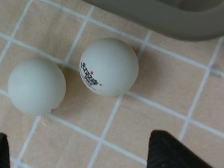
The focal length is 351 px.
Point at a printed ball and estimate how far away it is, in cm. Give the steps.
Pixel: (108, 67)
Edges: (79, 61), (138, 71)
Size in the image = √((138 - 79)² + (71 - 61)²) = 60 px
Real size ≈ 3.9 cm
Depth = focal length × real size / size in the image = 351 × 3.9 / 60 = 22.8 cm
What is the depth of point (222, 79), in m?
0.250
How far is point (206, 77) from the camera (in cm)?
25.1
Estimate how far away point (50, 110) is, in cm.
23.4
